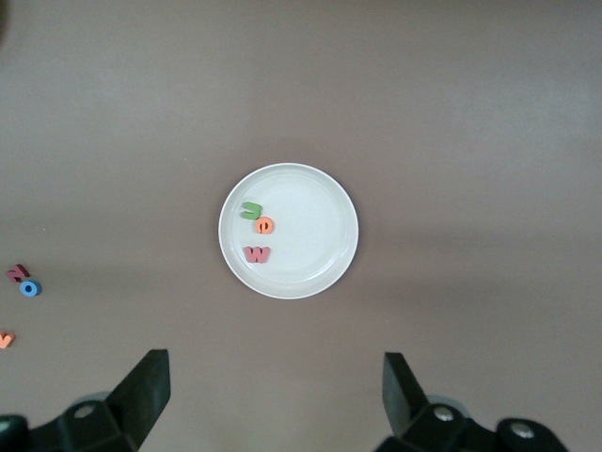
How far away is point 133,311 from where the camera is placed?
0.57 metres

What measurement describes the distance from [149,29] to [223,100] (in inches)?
5.27

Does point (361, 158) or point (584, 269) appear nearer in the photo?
point (361, 158)

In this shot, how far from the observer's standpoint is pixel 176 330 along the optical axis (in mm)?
576

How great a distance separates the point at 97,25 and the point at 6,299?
43.4 centimetres

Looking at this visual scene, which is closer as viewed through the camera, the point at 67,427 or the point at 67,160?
the point at 67,427

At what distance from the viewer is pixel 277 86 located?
50.2 centimetres

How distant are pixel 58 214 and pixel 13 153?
104 mm

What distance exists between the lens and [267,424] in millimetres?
612

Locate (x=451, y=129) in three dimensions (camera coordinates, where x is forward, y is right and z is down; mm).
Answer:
(515, 211, -139)

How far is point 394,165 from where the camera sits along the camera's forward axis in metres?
0.53

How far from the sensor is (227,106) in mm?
507

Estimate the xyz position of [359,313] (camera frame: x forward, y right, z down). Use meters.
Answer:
(0.570, 0.088, 0.134)

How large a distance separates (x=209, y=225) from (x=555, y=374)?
60.7 centimetres

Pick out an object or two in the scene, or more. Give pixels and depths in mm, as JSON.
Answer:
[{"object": "beige plate", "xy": [321, 189], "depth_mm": 522}]

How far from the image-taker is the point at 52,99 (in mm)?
504

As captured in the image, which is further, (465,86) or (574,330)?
(574,330)

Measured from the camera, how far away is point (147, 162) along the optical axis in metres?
0.52
